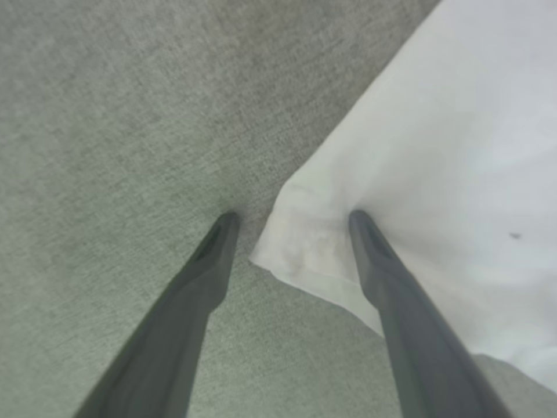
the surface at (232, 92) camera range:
7.9 cm
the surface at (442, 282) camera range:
9.9 cm
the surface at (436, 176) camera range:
8.4 cm
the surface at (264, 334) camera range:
11.1 cm
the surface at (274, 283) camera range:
10.1 cm
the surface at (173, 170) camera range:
9.0 cm
